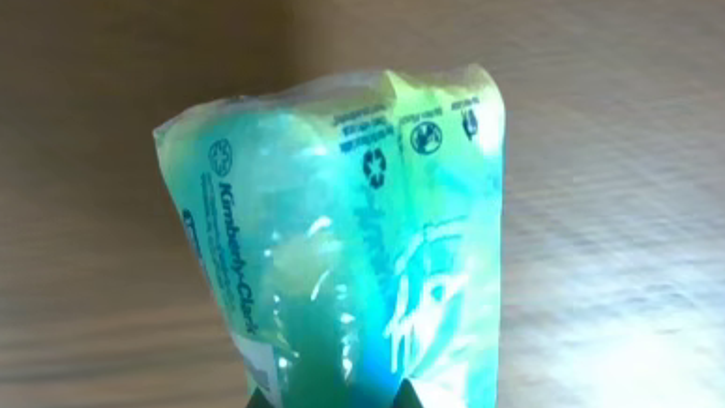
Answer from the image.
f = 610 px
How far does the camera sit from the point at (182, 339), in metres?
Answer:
0.152
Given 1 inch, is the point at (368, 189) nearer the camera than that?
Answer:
No
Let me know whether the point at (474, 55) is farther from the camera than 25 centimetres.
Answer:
No
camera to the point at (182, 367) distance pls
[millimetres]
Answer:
155
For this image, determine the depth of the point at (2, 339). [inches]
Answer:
5.7
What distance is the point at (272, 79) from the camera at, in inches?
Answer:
5.2
